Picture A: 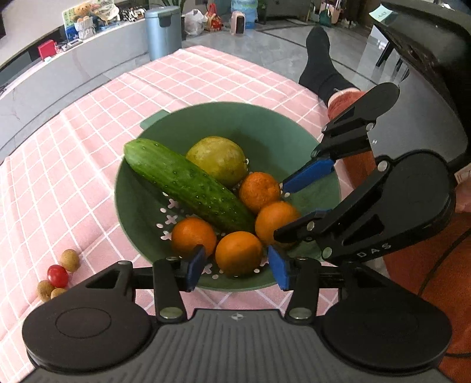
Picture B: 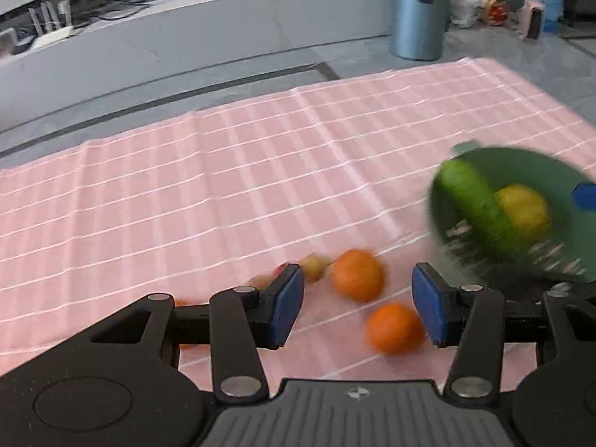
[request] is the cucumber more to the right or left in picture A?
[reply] left
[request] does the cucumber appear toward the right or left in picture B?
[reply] right
